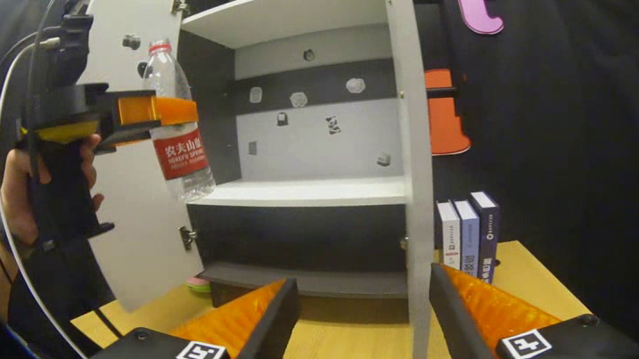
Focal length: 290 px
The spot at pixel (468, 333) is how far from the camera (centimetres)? Looks like 8.0 centimetres.
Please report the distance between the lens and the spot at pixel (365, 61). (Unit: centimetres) Maybe 68.6 centimetres.
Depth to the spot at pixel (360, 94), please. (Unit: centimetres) Maybe 71.2 centimetres.
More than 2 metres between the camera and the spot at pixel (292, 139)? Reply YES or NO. NO
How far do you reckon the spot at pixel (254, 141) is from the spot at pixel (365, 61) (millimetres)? My estimate is 409 millimetres.
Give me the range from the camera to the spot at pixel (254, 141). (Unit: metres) Roughly 0.819 metres from the viewpoint.
